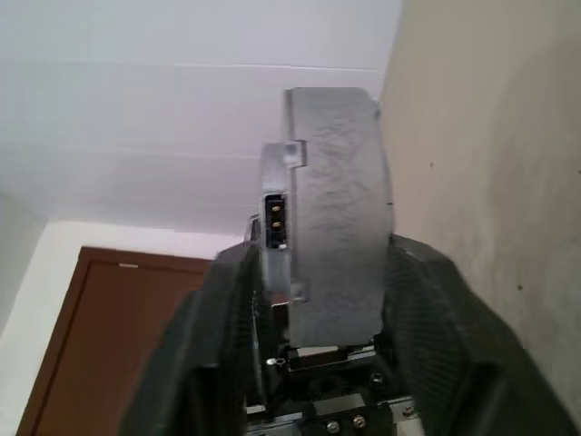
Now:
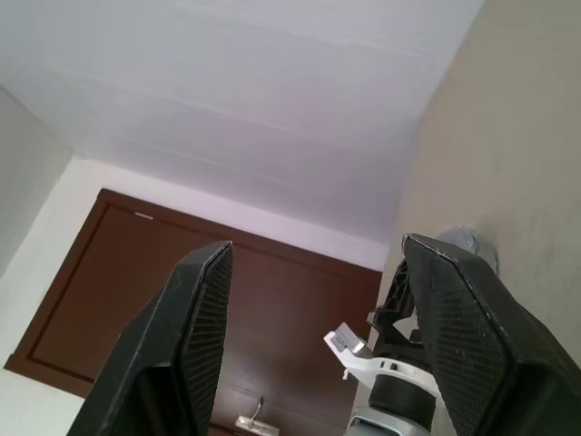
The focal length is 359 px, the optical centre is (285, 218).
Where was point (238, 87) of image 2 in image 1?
[191, 124]
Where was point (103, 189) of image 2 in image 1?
[83, 247]
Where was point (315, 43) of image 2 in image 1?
[254, 69]
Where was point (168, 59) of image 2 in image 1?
[118, 110]
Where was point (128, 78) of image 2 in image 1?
[84, 136]
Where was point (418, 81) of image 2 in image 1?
[359, 85]
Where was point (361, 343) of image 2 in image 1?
moved
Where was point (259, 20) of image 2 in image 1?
[196, 58]
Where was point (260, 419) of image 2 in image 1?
out of view
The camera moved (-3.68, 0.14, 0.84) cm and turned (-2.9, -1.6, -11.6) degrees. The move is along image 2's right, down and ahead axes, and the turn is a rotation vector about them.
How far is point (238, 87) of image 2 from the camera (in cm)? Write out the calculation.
In image 1: (191, 124)
Lens distortion: small
Without the rotation = (191, 124) rotated by (2.9, 1.6, 11.6) degrees = (223, 89)
Parallax in x = 223 − 238 = -15 px
Pixels from centre = 223 − 285 = -62 px
Depth = (focal length × move right − pixels from centre × move ahead) ÷ parallax = (359 × (-3.68) − (-62) × 0.84) ÷ (-15) = (-1321.12 − (-52.08)) ÷ (-15) = -1269.04 ÷ (-15) = 84.6 cm
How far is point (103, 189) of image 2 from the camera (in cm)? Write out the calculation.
In image 1: (83, 247)
Lens distortion: small
Without the rotation = (83, 247) rotated by (2.9, 1.6, 11.6) degrees = (96, 189)
Parallax in x = 96 − 103 = -7 px, too small to triangulate
Depth ≈ 141.2 cm
